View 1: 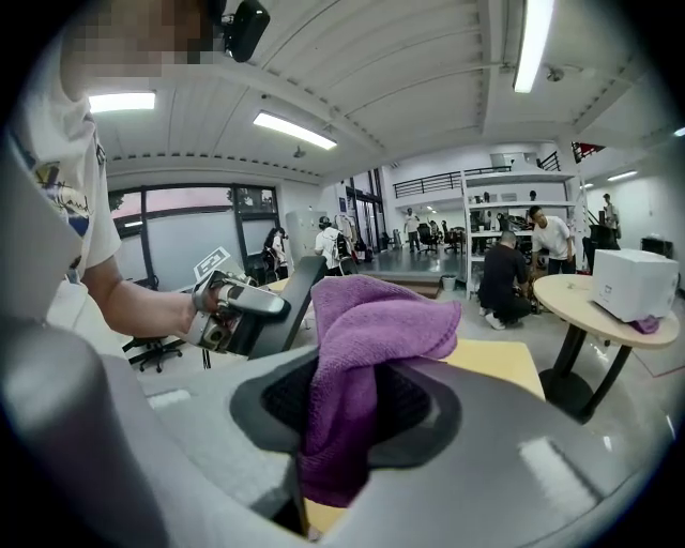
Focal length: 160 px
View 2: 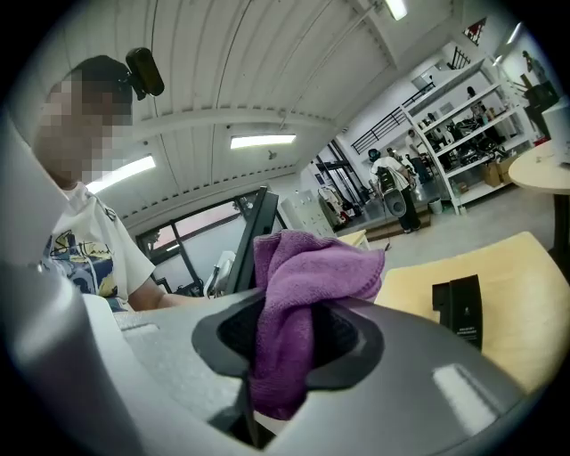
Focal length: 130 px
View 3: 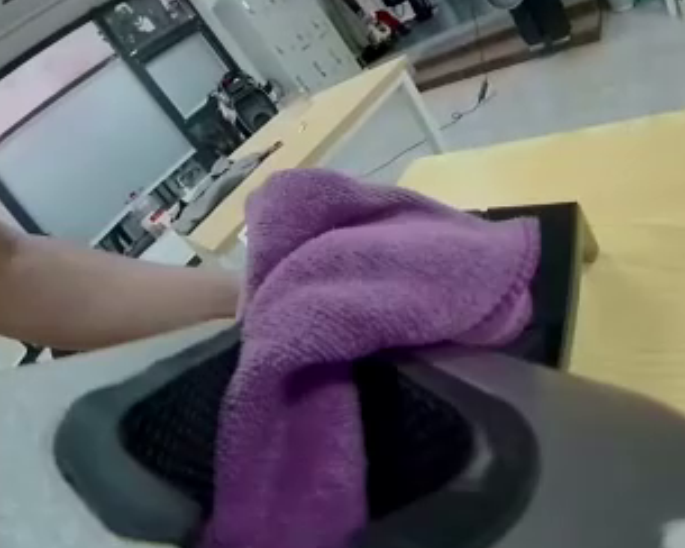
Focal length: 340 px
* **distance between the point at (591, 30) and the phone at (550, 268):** 8.2 ft.
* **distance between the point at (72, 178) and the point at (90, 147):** 1.1 ft.
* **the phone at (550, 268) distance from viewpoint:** 0.7 ft.
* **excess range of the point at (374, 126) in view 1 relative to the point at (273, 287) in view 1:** 2.1 ft.
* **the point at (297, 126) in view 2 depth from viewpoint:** 7.8 ft.
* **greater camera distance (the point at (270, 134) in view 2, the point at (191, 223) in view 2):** The point at (191, 223) in view 2.
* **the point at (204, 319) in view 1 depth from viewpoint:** 0.6 ft.
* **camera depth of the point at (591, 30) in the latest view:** 5.2 ft.
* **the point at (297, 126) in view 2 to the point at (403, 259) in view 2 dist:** 9.8 ft.
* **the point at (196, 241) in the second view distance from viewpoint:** 8.8 ft.
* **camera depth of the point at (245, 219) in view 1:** 9.3 ft.
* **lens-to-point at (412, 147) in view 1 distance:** 8.2 ft.
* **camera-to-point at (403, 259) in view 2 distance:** 4.9 ft.
